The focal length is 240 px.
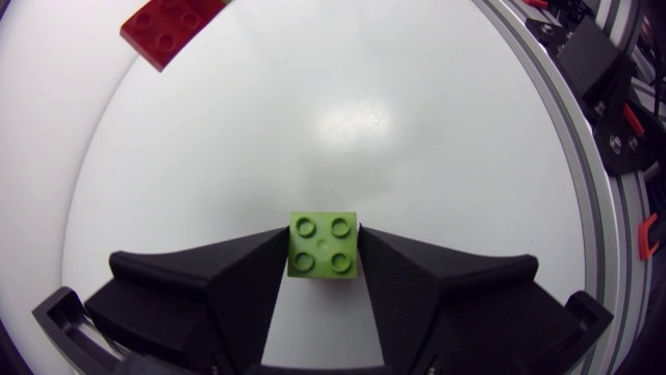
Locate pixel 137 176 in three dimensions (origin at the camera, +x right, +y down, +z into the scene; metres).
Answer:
(-0.238, 0.009, 0.238)

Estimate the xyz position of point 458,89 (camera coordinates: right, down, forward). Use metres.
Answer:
(0.111, -0.065, 0.161)

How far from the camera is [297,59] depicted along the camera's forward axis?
0.229m

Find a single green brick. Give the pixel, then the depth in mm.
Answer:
(324, 245), 100 mm

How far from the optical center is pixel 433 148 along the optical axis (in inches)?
5.83

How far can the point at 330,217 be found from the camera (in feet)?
0.339

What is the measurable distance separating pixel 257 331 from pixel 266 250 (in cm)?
2.8

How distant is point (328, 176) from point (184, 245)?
138mm

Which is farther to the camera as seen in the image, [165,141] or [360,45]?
[165,141]

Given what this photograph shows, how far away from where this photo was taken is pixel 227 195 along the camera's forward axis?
0.593 feet

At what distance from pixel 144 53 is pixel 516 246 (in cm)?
22.3

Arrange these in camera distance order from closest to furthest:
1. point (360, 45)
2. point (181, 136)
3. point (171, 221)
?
1. point (171, 221)
2. point (360, 45)
3. point (181, 136)

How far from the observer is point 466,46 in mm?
177

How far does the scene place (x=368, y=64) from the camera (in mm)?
198

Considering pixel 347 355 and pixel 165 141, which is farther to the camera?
pixel 165 141

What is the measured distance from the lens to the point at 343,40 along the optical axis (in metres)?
0.223

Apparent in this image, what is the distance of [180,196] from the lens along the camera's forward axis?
0.649 ft

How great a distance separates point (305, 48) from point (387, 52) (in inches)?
3.56
